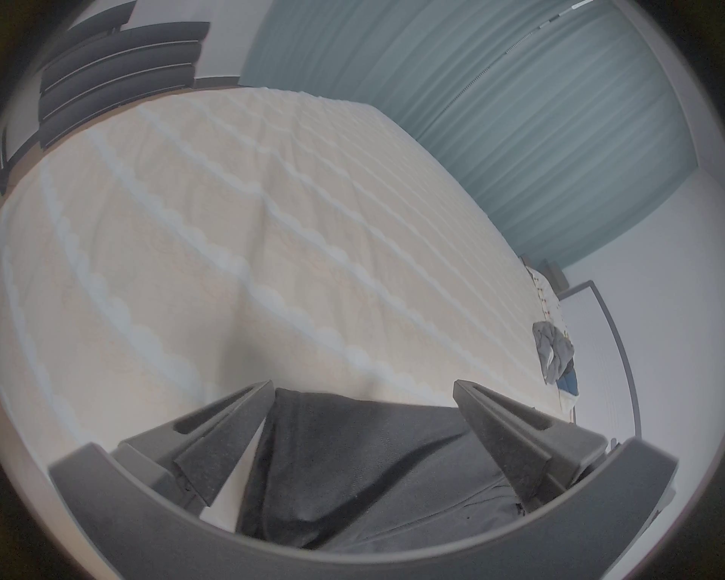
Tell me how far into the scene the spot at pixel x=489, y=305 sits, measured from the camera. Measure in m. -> 0.378 meters
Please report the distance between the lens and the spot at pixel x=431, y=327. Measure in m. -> 0.229 meters
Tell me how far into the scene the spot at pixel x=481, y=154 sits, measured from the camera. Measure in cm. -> 102.5 centimeters
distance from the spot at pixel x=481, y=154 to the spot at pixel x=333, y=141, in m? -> 1.272 meters
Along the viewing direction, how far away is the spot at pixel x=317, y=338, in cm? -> 14.5 centimeters
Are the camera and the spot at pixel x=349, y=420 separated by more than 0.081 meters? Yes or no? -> yes
